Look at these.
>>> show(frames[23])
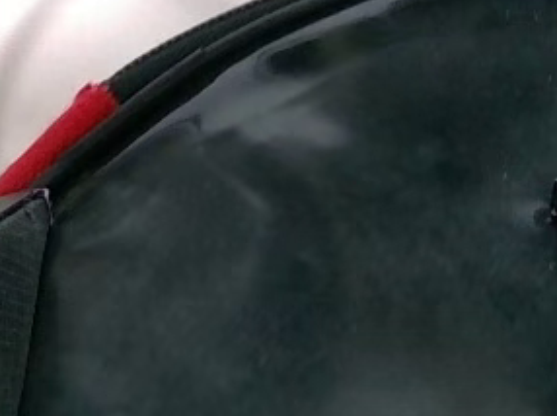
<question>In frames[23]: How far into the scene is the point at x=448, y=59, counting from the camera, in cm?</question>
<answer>11.9</answer>
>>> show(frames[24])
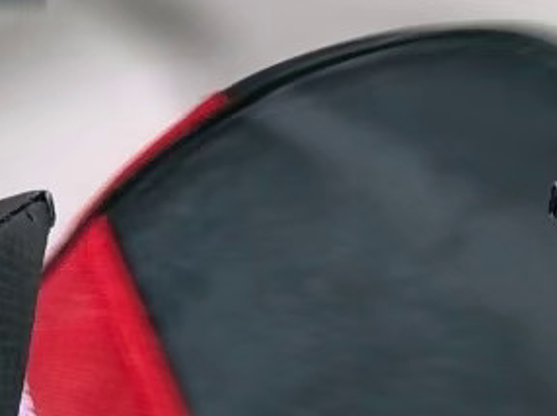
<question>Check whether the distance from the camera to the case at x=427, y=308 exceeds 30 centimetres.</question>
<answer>nope</answer>
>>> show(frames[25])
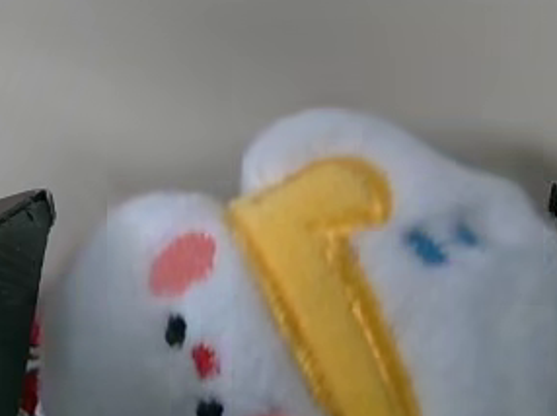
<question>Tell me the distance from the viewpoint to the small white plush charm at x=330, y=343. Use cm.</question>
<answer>8.3</answer>
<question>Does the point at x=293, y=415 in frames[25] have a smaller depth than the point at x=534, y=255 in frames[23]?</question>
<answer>yep</answer>
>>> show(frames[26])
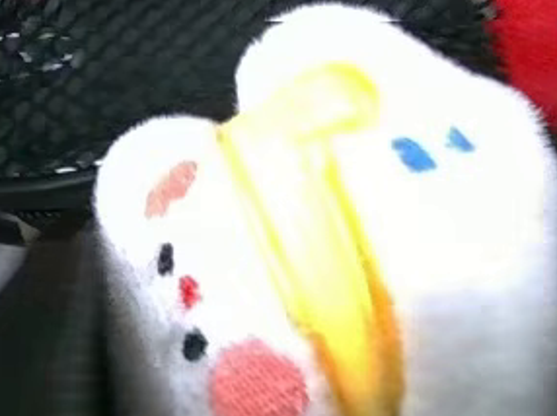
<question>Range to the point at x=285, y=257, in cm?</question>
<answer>7.2</answer>
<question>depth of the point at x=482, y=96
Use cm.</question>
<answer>8.0</answer>
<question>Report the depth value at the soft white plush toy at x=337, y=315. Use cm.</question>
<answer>7.0</answer>
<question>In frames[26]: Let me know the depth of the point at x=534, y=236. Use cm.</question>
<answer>7.4</answer>
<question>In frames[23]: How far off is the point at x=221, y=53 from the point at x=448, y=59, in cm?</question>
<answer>3.6</answer>
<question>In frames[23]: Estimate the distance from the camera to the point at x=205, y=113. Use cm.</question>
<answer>11.0</answer>
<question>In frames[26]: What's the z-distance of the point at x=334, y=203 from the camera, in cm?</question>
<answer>7.3</answer>
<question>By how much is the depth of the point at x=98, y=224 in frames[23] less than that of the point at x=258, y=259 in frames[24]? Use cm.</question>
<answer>12.1</answer>
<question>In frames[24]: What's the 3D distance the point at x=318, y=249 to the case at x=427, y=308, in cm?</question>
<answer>3.5</answer>
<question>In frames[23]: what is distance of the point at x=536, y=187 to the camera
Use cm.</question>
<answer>11.2</answer>
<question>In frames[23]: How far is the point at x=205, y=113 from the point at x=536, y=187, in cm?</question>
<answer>4.9</answer>
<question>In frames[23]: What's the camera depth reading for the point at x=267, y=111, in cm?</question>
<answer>11.1</answer>
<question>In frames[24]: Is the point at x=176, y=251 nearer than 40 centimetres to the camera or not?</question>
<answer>yep</answer>
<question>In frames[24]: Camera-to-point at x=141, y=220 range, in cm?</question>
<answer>23.1</answer>
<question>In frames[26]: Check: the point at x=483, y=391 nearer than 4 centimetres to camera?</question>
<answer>nope</answer>
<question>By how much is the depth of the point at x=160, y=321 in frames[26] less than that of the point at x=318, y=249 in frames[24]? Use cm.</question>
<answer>14.4</answer>
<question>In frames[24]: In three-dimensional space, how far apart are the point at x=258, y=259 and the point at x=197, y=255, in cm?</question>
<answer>1.8</answer>
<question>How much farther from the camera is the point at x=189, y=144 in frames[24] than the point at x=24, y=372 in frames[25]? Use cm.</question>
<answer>14.6</answer>
